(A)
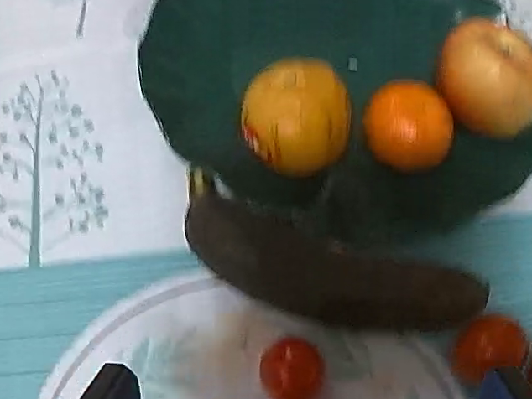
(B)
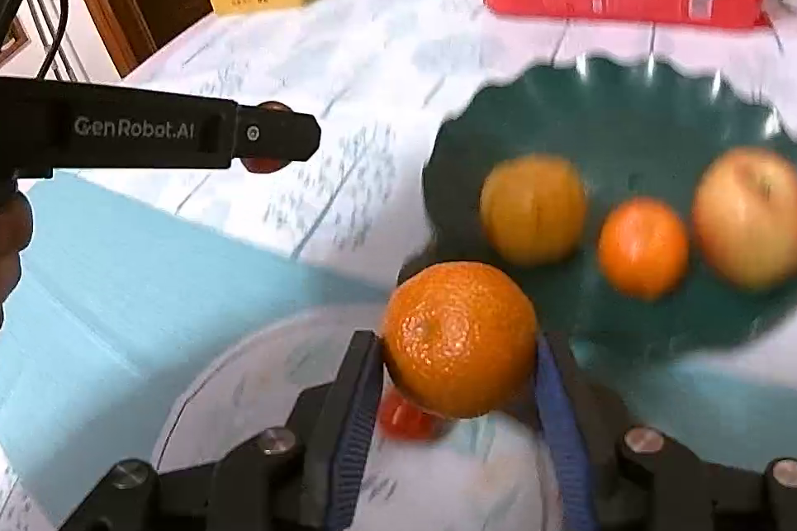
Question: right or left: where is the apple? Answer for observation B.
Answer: right

